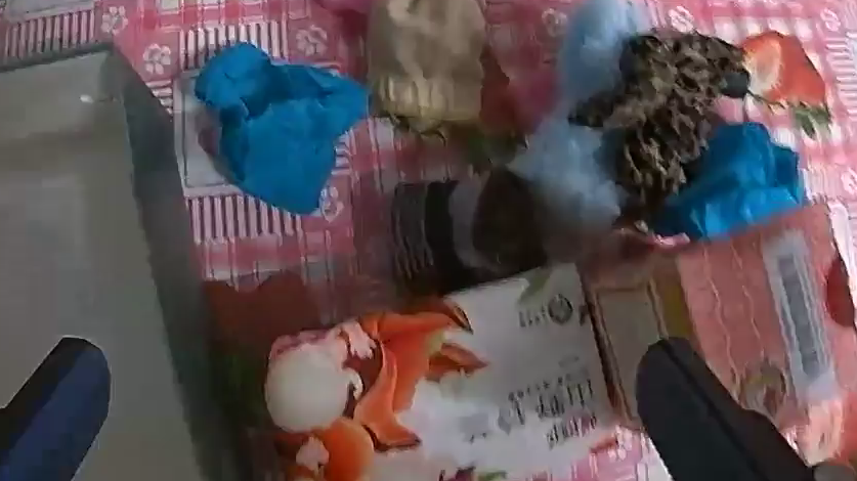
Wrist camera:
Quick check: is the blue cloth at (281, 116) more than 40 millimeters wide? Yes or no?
yes
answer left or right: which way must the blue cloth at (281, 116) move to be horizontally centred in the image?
right
